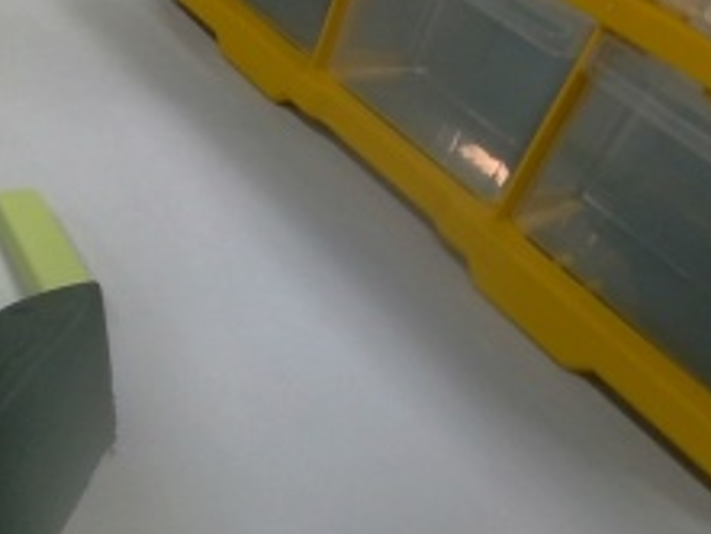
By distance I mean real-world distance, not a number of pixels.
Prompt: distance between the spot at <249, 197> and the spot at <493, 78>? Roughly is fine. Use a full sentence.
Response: The distance separating the spot at <249, 197> and the spot at <493, 78> is roughly 11 cm.

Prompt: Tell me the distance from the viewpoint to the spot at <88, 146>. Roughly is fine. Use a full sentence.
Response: Along the camera's viewing axis, the spot at <88, 146> is 26 cm out.

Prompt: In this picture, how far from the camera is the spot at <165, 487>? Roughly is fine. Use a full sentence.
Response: The spot at <165, 487> sits 17 cm from the camera.

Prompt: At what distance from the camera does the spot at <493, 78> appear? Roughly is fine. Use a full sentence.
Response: Along the camera's viewing axis, the spot at <493, 78> is 27 cm out.

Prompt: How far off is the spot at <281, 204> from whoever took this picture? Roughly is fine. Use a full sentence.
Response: The spot at <281, 204> appears at a camera distance of 28 cm.

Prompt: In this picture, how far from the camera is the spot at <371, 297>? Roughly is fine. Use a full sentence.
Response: In this image, the depth of the spot at <371, 297> is roughly 25 cm.

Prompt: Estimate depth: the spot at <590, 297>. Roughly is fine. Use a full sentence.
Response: The distance from the camera to the spot at <590, 297> comes out to 25 cm.

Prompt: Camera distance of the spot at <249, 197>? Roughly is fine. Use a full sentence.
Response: The scene depth at the spot at <249, 197> is 27 cm.

